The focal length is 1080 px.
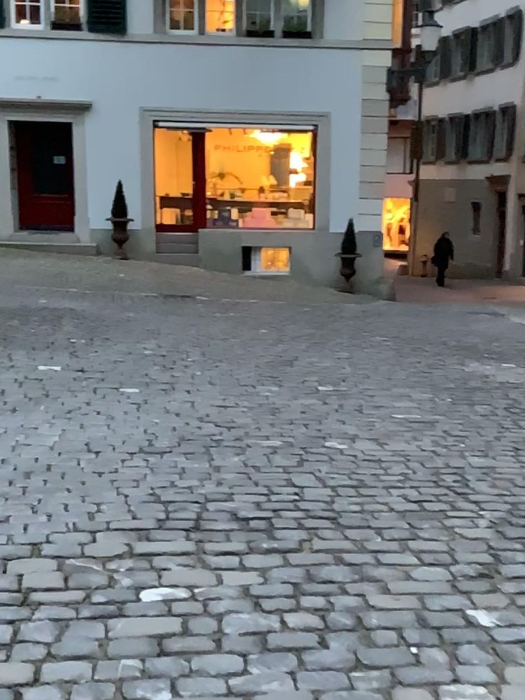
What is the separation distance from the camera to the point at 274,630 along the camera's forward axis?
317cm

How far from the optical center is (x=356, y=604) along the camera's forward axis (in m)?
3.38

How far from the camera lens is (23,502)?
425 centimetres

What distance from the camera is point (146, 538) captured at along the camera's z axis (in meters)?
3.92

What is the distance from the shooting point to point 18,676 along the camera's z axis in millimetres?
2805

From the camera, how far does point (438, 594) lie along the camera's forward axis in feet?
11.5

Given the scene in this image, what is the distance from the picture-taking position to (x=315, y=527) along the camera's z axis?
4118 millimetres
